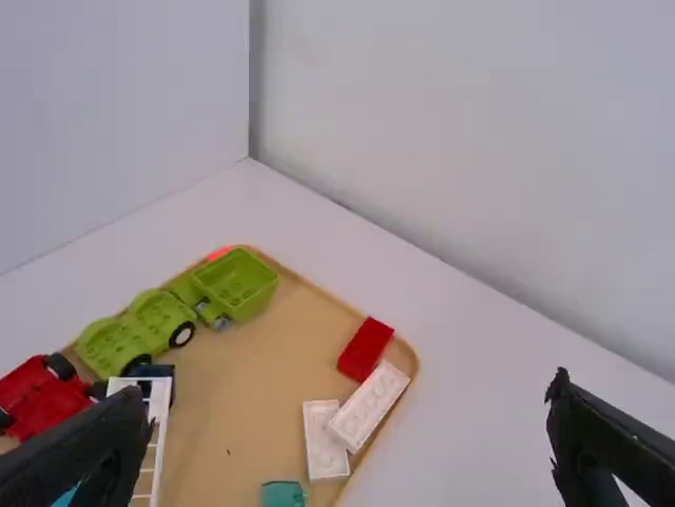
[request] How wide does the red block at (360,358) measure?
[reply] Roughly 3.2 cm.
